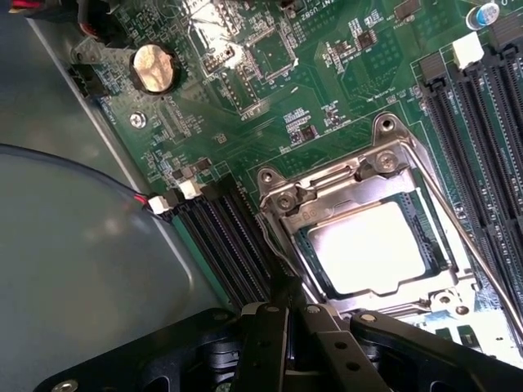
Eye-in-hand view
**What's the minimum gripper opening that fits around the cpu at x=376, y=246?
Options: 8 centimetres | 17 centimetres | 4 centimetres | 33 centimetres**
4 centimetres

